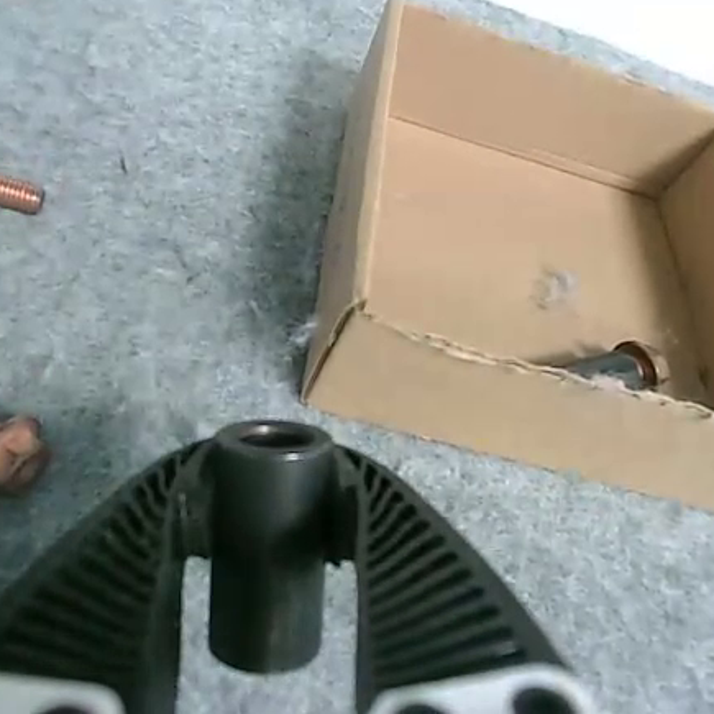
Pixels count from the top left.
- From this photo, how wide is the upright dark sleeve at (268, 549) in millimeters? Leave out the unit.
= 19
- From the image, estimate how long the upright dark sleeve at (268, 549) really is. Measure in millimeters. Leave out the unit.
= 37
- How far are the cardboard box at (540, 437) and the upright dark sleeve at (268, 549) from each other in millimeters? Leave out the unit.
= 128
